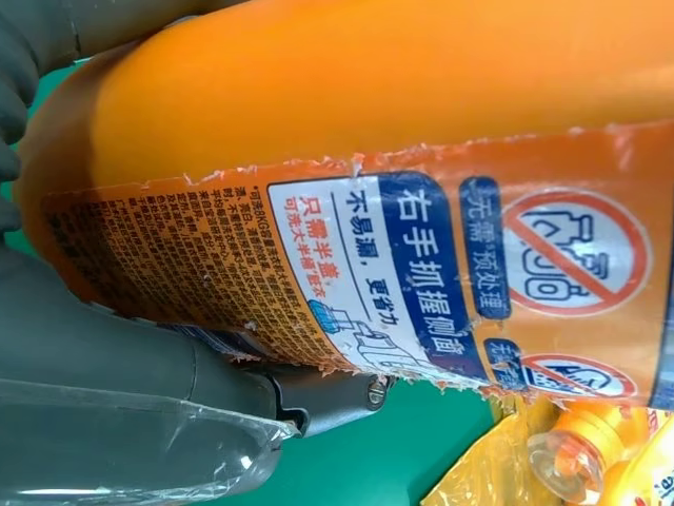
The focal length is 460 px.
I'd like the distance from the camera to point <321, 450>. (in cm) 29.3 centimeters.
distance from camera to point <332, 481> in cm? 29.9 centimeters.
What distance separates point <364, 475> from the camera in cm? 31.4 centimeters.
